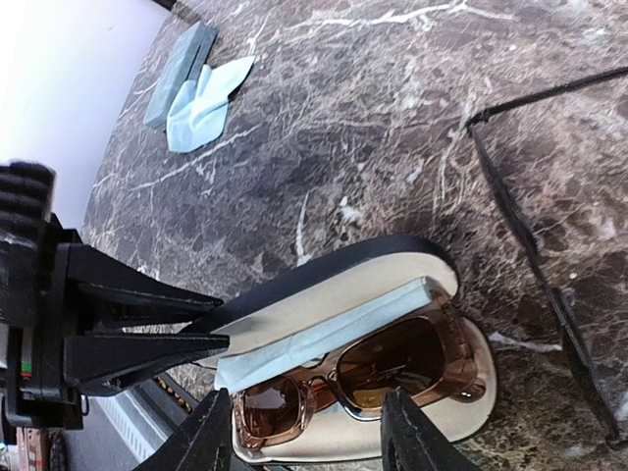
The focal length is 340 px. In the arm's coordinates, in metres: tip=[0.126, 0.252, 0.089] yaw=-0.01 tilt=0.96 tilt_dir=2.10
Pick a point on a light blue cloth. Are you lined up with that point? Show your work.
Light blue cloth: at (240, 372)
Where the gripper would land, going straight down: (378, 387)
Error right in the picture ≈ -0.071 m
Error up in the picture ≈ 0.004 m
Picture right, in the arm's axes = (cos(yaw), sin(yaw)) = (cos(-0.01), sin(-0.01)) = (1.000, -0.010)
Picture up, in the arm's axes = (-sin(yaw), cos(yaw)) = (0.010, 1.000)
Move = error right * picture right + error up * picture up = -0.071 * (1.000, -0.010) + 0.004 * (0.010, 1.000) = (-0.071, 0.005) m
New position = tip + move = (0.126, 0.252) + (-0.071, 0.005) = (0.055, 0.257) m
Distance to move = sqrt((-0.071)^2 + 0.005^2) = 0.071 m
Lined up (within 0.02 m)? 0.071 >= 0.02, so no
